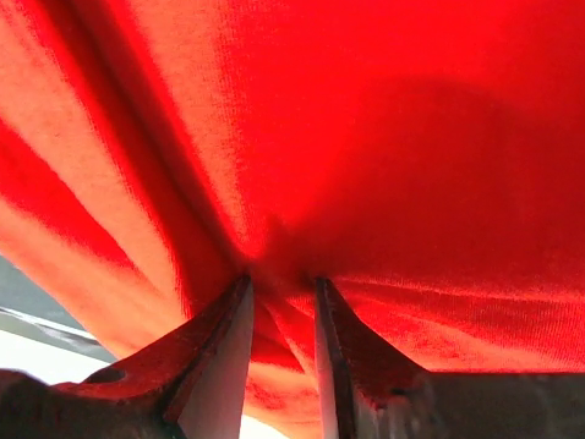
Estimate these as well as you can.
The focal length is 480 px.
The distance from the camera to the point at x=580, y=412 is 3 cm.
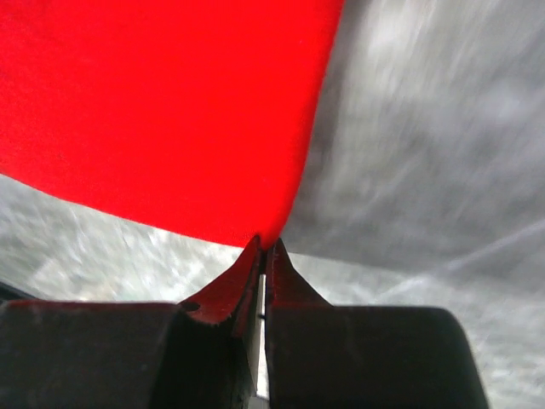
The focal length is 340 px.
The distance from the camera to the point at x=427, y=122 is 9 cm.
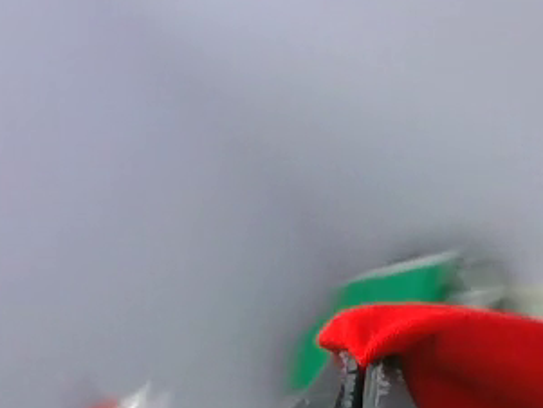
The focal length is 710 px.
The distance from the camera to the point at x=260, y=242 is 114 cm.
